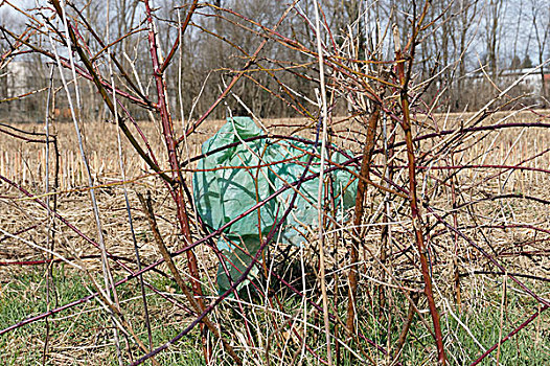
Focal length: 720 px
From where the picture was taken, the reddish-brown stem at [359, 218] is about 1453 millimetres away.
